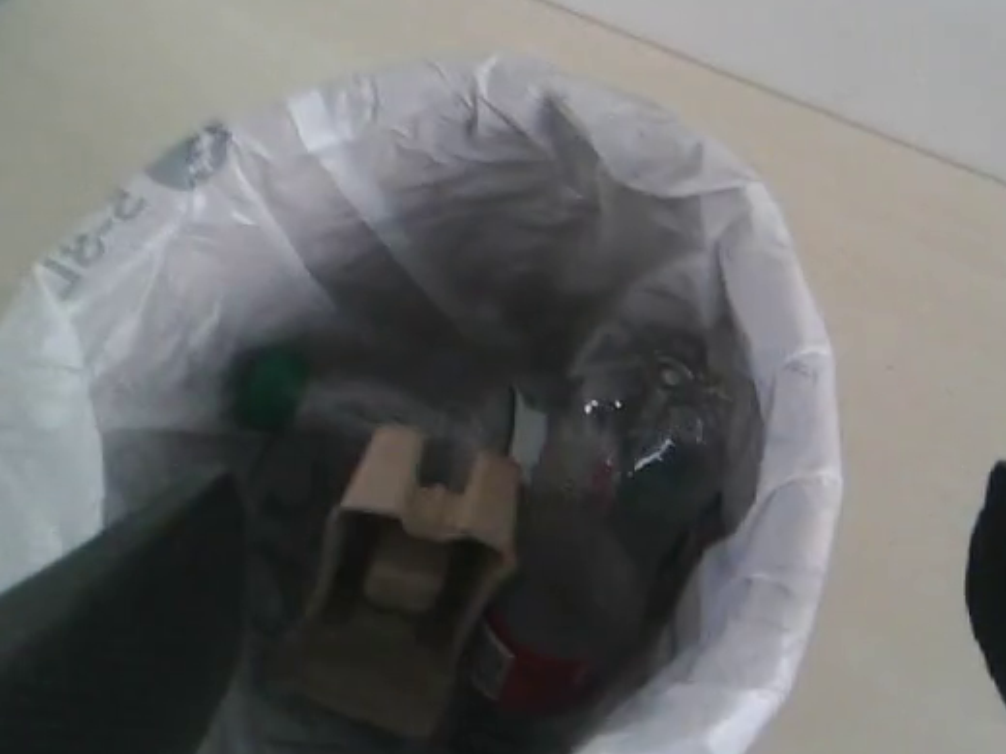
If the robot picked up the wastebasket, which horizontal direction would it need to carry it to reach the green cap at pixel x=273, y=385?
Left
So if the green cap at pixel x=273, y=385 were to go to where the red label at pixel x=552, y=662 is, what's that move in the camera's left/right, up/down and forward/back? [centimeters]
Right: 11.3 centimeters; down: 9.7 centimeters; back: 3.1 centimeters
If you start at the wastebasket and move toward the red label in the picture, do you go down or up?
Down
